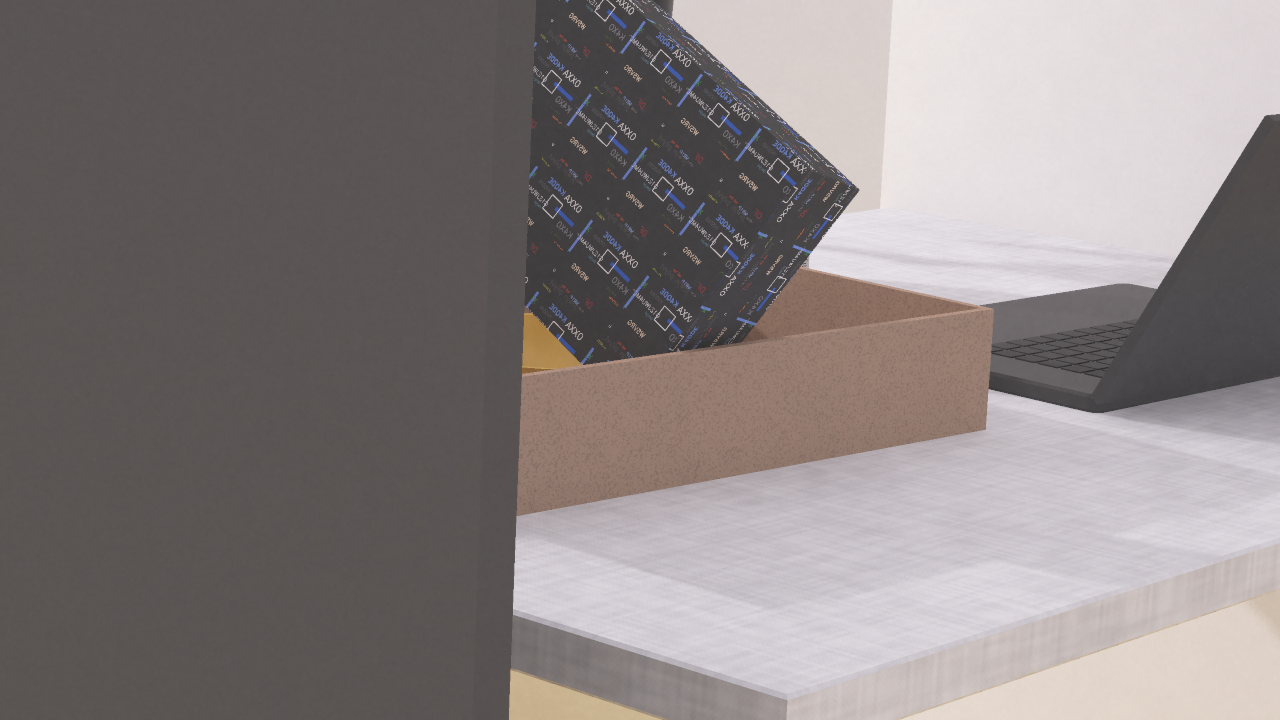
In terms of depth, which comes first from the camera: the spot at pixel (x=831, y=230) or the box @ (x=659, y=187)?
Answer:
box @ (x=659, y=187)
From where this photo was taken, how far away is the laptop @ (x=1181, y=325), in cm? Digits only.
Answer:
190
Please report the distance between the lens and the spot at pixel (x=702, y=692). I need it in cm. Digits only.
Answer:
135
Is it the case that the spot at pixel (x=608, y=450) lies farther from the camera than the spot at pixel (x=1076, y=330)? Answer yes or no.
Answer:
No
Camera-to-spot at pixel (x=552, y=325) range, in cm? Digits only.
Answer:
171
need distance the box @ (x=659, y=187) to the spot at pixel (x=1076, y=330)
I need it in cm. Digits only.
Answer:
52
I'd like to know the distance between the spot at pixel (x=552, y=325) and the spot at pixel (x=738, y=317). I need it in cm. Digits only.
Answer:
11
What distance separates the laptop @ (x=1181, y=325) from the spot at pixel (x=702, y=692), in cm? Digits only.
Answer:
65
